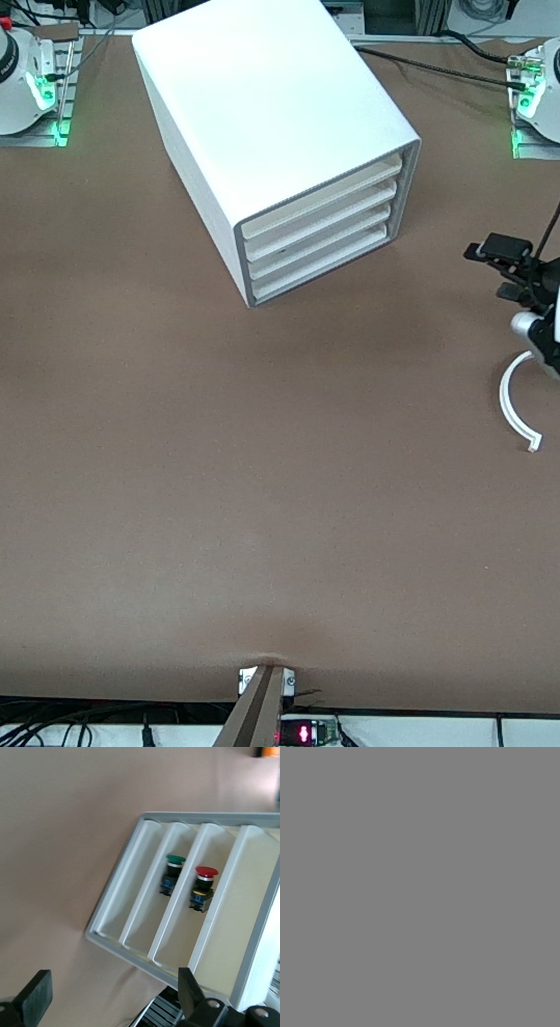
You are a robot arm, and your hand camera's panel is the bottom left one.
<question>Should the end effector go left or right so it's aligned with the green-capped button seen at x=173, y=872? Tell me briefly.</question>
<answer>From what I can see, right.</answer>
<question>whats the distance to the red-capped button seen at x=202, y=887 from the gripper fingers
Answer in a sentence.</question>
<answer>That's about 28.1 cm.</answer>
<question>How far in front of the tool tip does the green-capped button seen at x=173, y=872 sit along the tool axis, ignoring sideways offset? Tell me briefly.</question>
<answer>28.0 cm forward.</answer>
